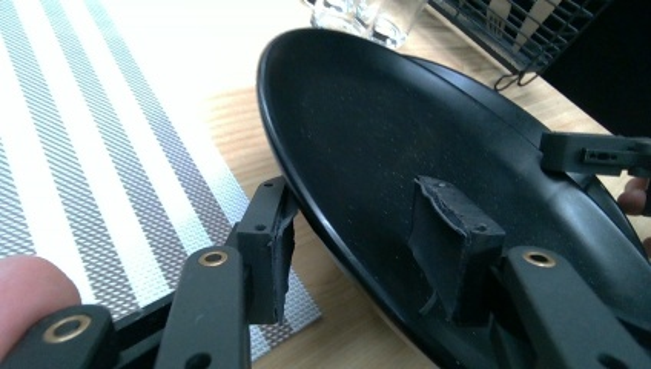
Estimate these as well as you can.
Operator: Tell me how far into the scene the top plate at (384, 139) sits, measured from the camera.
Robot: around 17.8 cm
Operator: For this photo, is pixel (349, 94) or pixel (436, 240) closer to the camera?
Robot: pixel (436, 240)
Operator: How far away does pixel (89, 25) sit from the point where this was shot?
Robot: around 20.5 cm
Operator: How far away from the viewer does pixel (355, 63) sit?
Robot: around 19.1 cm
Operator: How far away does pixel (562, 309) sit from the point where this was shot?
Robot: around 5.2 cm
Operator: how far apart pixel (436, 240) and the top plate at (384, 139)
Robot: around 10.1 cm
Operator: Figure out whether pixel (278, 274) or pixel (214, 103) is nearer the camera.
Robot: pixel (278, 274)
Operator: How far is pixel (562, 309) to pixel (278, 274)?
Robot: around 5.6 cm
